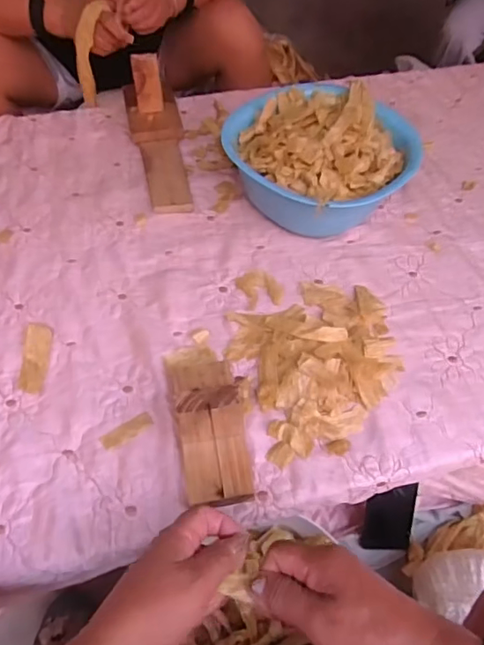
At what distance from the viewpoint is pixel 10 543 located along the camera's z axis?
1.691 feet

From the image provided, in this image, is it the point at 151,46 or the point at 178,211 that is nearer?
the point at 178,211

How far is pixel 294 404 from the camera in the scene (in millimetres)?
597

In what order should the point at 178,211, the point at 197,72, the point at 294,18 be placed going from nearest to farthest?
the point at 178,211 → the point at 197,72 → the point at 294,18

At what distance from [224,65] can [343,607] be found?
1.009 metres

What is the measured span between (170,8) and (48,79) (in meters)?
0.298

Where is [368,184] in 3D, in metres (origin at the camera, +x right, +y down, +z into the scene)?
(0.173, -0.189, 0.724)

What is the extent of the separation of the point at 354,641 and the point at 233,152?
588 mm

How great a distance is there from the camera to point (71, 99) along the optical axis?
1108mm

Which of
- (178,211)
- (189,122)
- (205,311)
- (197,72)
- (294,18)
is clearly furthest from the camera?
(294,18)

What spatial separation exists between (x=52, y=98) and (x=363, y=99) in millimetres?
639

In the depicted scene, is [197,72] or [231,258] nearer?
[231,258]

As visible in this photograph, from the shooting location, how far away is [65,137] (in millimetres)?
896

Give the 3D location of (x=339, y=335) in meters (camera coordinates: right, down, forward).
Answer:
(0.118, 0.015, 0.634)

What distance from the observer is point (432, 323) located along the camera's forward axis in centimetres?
68.5

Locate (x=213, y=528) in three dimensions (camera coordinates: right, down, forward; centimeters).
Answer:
(-2.3, 16.6, 42.3)

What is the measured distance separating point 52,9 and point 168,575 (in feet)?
2.974

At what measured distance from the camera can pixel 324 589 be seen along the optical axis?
1.176ft

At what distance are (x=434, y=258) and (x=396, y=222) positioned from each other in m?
0.088

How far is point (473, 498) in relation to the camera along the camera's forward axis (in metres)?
0.839

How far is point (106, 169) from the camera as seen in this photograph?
853 millimetres

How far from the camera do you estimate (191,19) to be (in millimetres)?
1002

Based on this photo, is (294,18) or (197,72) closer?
(197,72)
